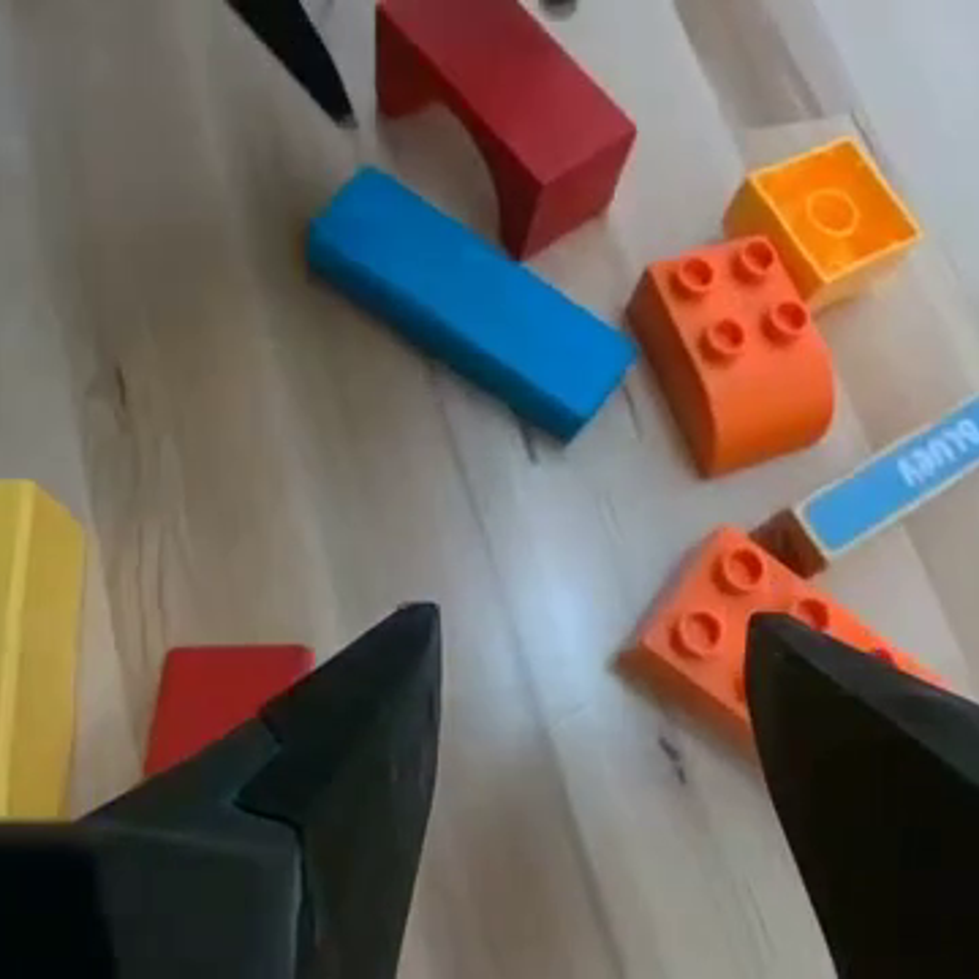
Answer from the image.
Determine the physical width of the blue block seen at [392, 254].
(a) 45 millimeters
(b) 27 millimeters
b
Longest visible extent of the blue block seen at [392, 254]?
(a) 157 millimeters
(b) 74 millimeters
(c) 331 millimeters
b
